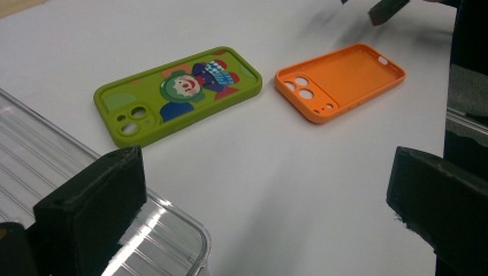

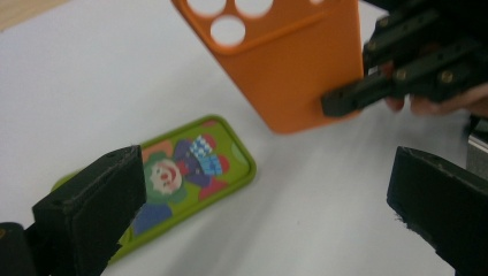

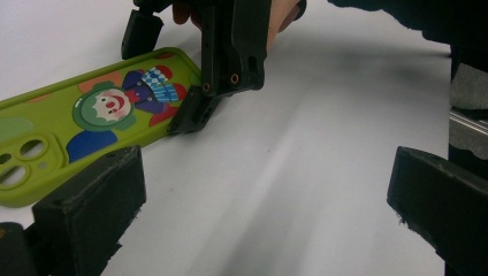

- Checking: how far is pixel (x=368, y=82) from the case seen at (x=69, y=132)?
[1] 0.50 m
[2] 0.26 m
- 2
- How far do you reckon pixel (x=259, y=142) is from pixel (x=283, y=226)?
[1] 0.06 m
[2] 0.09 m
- 1
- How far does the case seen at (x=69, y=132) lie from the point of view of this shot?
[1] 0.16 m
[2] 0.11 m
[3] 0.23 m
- 1
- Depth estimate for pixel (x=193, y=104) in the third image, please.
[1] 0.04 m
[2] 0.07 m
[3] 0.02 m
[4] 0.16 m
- 4
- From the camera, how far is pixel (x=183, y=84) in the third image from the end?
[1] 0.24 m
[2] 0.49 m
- 1
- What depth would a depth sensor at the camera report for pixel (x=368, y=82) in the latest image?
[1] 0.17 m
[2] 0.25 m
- 2
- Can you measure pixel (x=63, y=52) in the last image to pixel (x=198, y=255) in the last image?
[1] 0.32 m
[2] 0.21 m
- 2
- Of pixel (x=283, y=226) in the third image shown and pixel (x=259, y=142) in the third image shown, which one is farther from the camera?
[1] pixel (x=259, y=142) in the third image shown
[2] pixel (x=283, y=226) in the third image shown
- 1
